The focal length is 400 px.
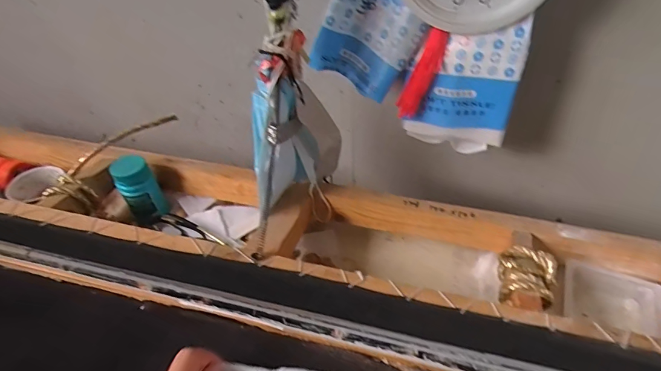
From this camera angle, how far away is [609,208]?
59.0 cm

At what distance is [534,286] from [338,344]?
0.206 meters

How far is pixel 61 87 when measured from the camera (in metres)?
0.784

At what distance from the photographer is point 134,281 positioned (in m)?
0.488

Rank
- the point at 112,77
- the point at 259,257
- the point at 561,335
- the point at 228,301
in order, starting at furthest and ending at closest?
the point at 112,77 > the point at 228,301 > the point at 259,257 > the point at 561,335

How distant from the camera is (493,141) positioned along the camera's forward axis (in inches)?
18.57

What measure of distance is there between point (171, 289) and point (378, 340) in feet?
0.814

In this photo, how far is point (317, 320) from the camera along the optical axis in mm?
431

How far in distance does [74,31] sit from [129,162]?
0.343 meters

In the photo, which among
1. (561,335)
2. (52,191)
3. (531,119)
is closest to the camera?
(561,335)

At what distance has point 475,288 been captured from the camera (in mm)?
476

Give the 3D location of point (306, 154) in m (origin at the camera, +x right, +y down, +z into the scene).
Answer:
(-0.028, -0.036, 0.492)

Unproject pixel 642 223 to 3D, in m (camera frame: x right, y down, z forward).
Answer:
(0.459, 0.056, 0.573)

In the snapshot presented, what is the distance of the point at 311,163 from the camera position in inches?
19.83

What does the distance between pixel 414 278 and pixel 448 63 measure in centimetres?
25.0

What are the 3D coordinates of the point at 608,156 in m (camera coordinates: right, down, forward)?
(0.406, -0.042, 0.575)

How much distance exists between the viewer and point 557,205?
2.031 ft

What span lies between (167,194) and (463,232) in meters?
0.411

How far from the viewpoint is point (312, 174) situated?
1.673 feet

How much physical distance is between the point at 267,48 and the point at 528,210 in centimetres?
48.5

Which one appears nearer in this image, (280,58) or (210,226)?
(280,58)

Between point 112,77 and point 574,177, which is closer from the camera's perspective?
point 574,177

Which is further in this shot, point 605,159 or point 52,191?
point 605,159
